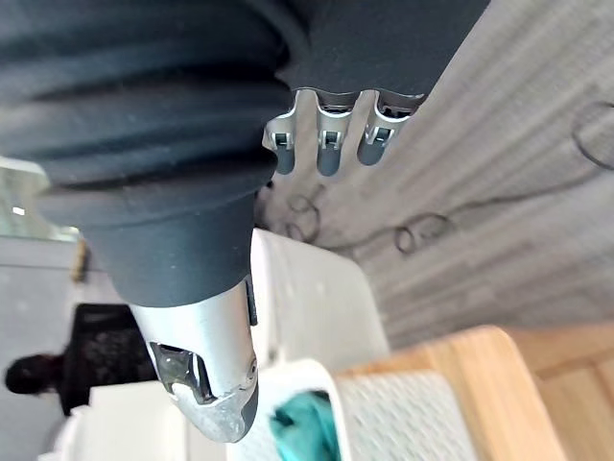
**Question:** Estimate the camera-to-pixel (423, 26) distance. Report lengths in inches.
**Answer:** 2.8

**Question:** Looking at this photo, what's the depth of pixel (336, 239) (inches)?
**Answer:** 44.9

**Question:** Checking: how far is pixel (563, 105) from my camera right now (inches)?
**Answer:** 21.8

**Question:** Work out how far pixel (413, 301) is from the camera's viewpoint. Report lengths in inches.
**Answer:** 31.9

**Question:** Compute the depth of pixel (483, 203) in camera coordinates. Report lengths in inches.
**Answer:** 26.5

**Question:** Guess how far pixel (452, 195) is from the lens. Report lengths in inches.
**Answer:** 29.0

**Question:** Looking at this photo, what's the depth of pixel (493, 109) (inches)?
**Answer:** 26.2

